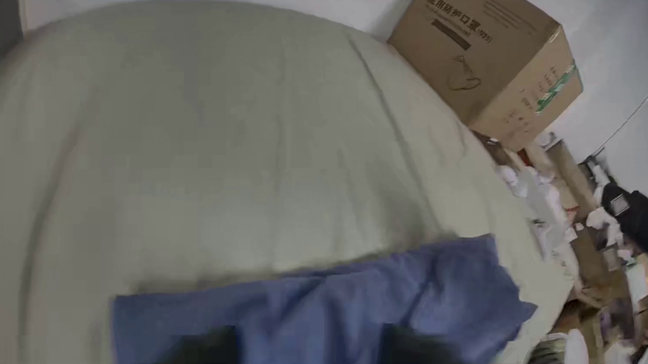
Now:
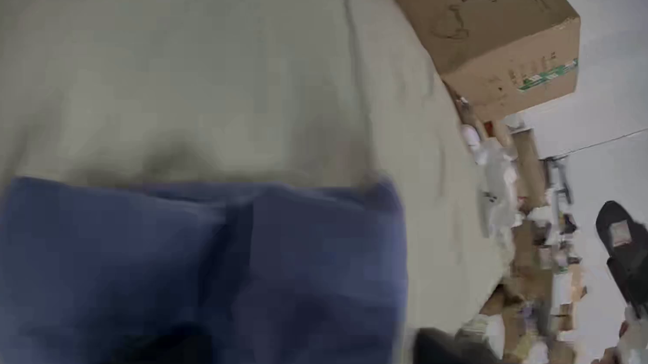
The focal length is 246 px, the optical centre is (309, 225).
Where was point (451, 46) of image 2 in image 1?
[468, 96]
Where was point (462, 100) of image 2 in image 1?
[492, 140]
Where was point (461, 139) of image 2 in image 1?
[500, 179]
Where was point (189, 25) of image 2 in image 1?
[304, 161]
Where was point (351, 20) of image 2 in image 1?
[393, 117]
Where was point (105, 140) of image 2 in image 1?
[289, 246]
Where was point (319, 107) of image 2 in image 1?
[397, 201]
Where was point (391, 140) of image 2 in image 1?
[446, 207]
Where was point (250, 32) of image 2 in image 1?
[341, 157]
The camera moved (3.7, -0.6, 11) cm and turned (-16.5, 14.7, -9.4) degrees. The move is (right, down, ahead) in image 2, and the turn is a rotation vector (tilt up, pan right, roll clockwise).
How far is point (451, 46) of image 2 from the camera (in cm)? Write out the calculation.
In image 1: (468, 96)
Lens distortion: too large to triangulate
Depth by eye ≈ 49.3 cm
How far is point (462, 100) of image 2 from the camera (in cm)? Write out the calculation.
In image 1: (492, 140)
Lens distortion: too large to triangulate
Depth by eye ≈ 63.7 cm
